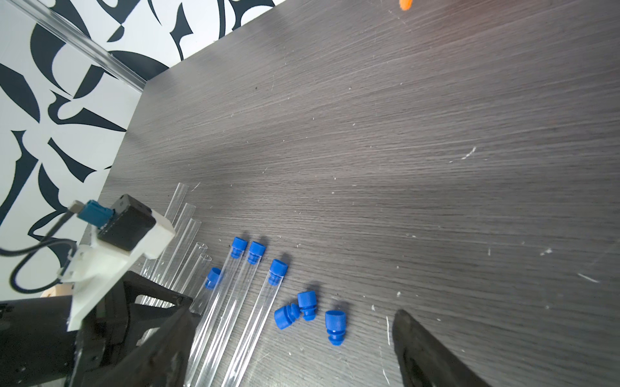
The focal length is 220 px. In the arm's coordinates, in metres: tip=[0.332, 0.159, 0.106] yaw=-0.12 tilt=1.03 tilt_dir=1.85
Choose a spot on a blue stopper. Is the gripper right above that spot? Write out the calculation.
Blue stopper: at (334, 316)
Spot straight below the gripper: (366, 313)
Offset right in the picture ≈ -0.021 m
Offset up in the picture ≈ -0.003 m
Picture right, in the arm's axes = (cos(yaw), sin(yaw)) = (cos(-0.12), sin(-0.12)) = (0.993, -0.120)
Picture up, in the arm's axes = (-sin(yaw), cos(yaw)) = (0.120, 0.993)
Move = offset right × picture right + offset up × picture up = -0.021 × (0.993, -0.120) + (-0.003) × (0.120, 0.993) = (-0.021, 0.000) m
New position = tip + move = (0.332, 0.159) + (-0.021, 0.000) = (0.311, 0.159) m
Distance to move = √((-0.021)² + 0.000²) = 0.021 m
Lined up (within 0.02 m)? 0.021 ≥ 0.02, so no
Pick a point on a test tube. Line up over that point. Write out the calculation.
Test tube: at (278, 268)
Spot straight below the gripper: (366, 313)
Offset right in the picture ≈ -0.077 m
Offset up in the picture ≈ 0.035 m
Picture right, in the arm's axes = (cos(yaw), sin(yaw)) = (cos(-0.12), sin(-0.12)) = (0.993, -0.120)
Picture up, in the arm's axes = (-sin(yaw), cos(yaw)) = (0.120, 0.993)
Move = offset right × picture right + offset up × picture up = -0.077 × (0.993, -0.120) + 0.035 × (0.120, 0.993) = (-0.072, 0.044) m
New position = tip + move = (0.332, 0.159) + (-0.072, 0.044) = (0.260, 0.203) m
Distance to move = √((-0.072)² + 0.044²) = 0.084 m
Lined up before moving (within 0.02 m)? 0.084 ≥ 0.02, so no
